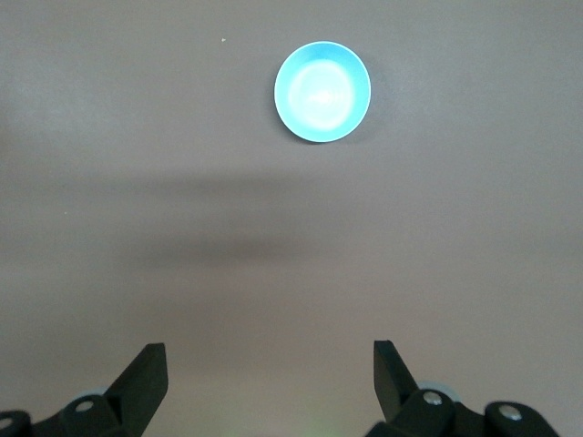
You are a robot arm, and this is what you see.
Find the blue bowl and give the pixel.
(321,92)
